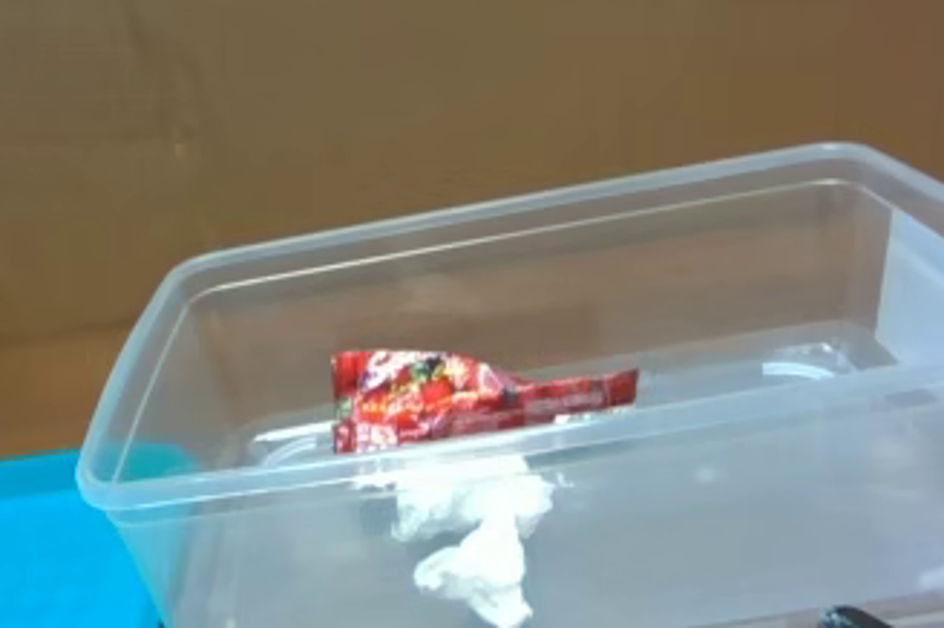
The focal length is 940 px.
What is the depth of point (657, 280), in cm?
43.5
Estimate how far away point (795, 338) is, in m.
0.44
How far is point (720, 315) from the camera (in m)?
0.44
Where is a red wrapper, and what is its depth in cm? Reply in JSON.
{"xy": [413, 398], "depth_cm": 41.5}
